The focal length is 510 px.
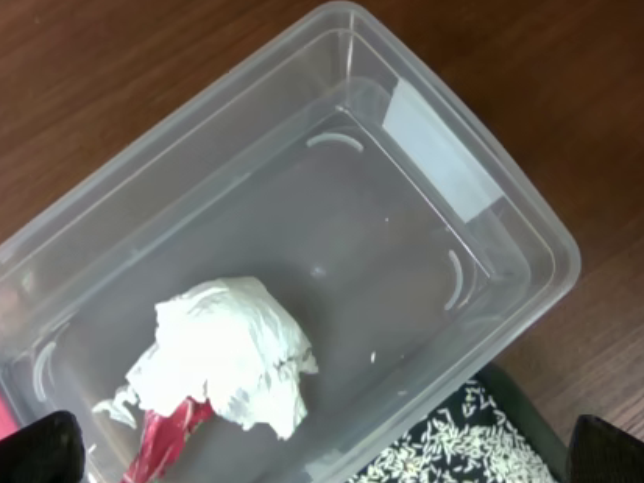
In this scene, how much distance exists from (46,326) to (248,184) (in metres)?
0.163

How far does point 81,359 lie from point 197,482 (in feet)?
0.362

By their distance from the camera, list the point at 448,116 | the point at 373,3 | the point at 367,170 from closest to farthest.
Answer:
the point at 448,116, the point at 367,170, the point at 373,3

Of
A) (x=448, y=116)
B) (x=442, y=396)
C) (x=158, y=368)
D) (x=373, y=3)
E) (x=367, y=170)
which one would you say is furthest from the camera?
(x=373, y=3)

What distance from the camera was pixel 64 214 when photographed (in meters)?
0.252

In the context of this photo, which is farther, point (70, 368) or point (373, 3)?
point (373, 3)

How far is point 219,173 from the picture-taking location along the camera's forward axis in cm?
33.3

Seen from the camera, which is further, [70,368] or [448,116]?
[70,368]

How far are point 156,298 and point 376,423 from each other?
0.175 metres

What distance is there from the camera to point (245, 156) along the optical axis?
338mm

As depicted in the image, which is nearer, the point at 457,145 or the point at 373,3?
the point at 457,145

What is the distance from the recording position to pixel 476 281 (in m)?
0.330

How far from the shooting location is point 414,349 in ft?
1.065

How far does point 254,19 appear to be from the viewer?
376mm

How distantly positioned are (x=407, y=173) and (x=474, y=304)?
0.097 meters

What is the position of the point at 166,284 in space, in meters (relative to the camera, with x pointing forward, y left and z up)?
(0.339, 0.105, -0.029)

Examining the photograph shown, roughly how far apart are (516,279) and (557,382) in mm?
82

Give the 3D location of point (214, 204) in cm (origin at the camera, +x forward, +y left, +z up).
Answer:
(34.7, 7.3, 2.5)

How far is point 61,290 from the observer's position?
32.2cm

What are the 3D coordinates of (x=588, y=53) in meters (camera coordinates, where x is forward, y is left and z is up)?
(0.363, -0.192, 0.135)

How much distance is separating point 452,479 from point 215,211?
23.1 centimetres

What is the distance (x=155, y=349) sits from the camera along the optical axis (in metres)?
0.304

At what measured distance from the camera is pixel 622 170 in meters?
0.346
